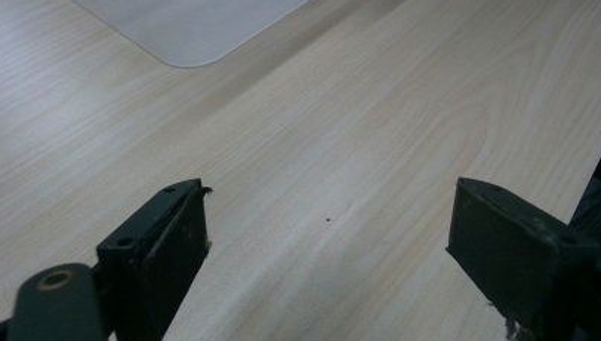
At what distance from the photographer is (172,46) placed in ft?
0.73

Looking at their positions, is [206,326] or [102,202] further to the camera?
[102,202]

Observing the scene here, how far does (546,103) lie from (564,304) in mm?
170

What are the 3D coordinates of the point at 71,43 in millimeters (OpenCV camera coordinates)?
(-160, -89, 225)

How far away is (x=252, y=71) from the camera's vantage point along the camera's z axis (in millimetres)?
207

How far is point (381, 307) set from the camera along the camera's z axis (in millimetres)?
128

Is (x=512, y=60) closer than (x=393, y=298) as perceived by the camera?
No

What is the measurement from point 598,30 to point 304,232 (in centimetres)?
25.8

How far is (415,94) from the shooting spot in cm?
19.4

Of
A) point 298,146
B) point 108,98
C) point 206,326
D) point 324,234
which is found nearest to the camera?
point 206,326

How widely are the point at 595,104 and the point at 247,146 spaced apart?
0.674 ft

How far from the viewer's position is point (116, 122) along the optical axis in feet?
0.60

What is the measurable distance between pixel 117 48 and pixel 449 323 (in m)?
0.25

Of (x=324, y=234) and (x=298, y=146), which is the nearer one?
(x=324, y=234)

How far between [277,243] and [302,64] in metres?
0.12

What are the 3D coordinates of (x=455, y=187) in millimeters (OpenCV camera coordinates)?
(77, 8, 158)

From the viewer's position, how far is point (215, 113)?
0.19 metres

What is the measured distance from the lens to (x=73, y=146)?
0.17 metres

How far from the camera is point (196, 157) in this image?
170 mm

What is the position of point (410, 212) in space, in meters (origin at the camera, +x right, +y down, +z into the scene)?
(0.052, 0.020, 0.151)

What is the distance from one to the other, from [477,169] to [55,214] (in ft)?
0.69

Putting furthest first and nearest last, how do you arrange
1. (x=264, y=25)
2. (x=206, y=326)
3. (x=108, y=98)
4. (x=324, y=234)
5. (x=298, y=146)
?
1. (x=264, y=25)
2. (x=108, y=98)
3. (x=298, y=146)
4. (x=324, y=234)
5. (x=206, y=326)

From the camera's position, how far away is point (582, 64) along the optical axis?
207mm
